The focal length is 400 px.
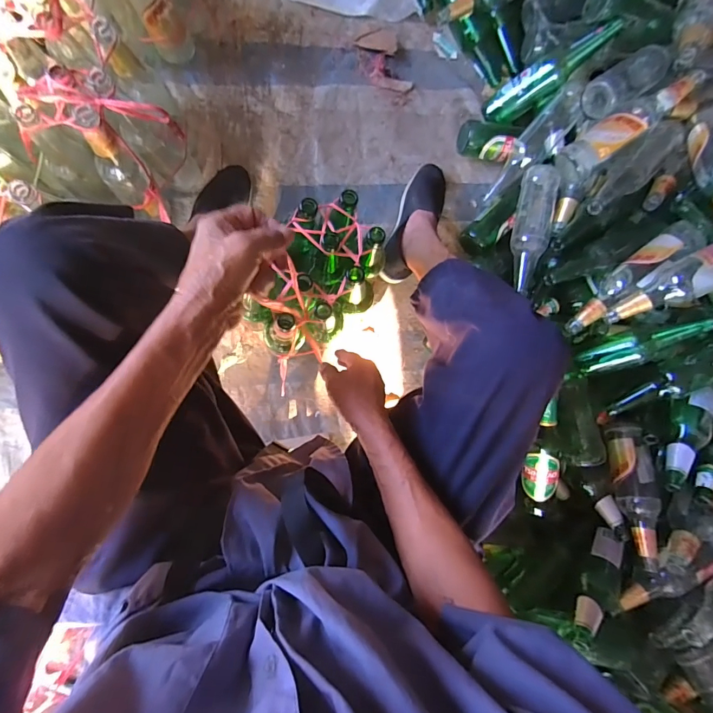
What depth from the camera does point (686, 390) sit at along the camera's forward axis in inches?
27.68

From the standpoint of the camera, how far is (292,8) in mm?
824

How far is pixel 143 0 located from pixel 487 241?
0.74 metres

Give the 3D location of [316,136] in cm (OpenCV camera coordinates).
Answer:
(-8.3, -45.2, 81.4)

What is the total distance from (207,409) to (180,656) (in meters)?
0.24

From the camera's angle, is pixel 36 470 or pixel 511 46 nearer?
pixel 36 470

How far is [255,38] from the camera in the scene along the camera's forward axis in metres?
0.81

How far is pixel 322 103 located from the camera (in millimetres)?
820

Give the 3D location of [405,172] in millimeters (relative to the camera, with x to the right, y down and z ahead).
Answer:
(104, -390, 841)

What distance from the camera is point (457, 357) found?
1.618 ft

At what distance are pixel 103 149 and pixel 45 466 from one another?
0.49 metres

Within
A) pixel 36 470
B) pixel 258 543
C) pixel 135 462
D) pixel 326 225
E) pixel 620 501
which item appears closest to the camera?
pixel 36 470

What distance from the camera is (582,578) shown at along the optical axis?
2.249 ft

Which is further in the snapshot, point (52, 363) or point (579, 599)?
point (579, 599)

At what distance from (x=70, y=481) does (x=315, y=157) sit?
742 mm

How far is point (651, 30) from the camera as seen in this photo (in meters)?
0.78

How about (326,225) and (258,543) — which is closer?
(258,543)

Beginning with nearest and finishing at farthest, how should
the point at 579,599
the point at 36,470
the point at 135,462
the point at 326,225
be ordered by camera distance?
the point at 36,470
the point at 135,462
the point at 326,225
the point at 579,599

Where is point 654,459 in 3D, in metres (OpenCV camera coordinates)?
(0.553, 0.191, 0.735)

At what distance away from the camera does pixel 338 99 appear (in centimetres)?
82.5

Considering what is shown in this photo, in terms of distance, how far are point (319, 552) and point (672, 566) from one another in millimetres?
640

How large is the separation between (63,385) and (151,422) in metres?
0.08

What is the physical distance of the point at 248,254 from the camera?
33.4 centimetres
